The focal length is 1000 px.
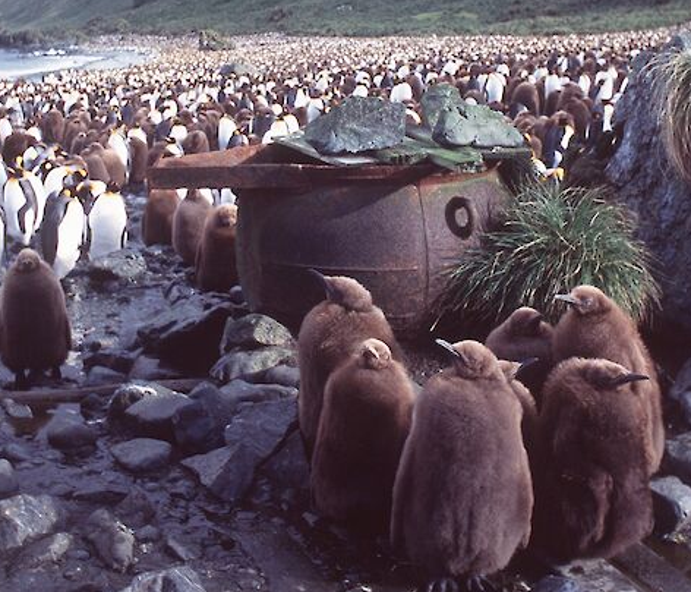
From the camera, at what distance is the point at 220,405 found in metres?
4.63

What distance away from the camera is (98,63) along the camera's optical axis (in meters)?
54.6

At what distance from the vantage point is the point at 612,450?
10.6 ft

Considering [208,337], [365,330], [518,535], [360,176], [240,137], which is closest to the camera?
[518,535]

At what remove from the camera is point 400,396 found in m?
3.46

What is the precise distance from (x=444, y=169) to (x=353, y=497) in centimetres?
214

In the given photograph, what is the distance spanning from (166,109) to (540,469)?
16953mm

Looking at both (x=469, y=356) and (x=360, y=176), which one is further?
(x=360, y=176)

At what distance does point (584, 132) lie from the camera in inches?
453

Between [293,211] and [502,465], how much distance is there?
235 centimetres

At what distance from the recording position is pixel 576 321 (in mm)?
3958

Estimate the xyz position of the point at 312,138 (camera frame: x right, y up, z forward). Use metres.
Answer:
(-0.17, 0.83, 5.29)

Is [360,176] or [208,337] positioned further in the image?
[208,337]

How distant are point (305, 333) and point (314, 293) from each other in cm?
120

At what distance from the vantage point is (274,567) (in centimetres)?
347

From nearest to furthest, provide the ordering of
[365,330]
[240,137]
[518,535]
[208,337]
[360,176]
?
[518,535] < [365,330] < [360,176] < [208,337] < [240,137]

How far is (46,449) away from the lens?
457cm

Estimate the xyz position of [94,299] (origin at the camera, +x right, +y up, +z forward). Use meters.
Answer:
(-1.90, -0.03, 7.57)

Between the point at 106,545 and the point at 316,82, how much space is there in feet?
68.0

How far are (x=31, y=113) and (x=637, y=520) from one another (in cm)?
2035

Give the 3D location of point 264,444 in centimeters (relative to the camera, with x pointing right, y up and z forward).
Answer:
(-34, -62, 416)

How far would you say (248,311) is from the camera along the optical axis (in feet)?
20.1

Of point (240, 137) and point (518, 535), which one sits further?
point (240, 137)
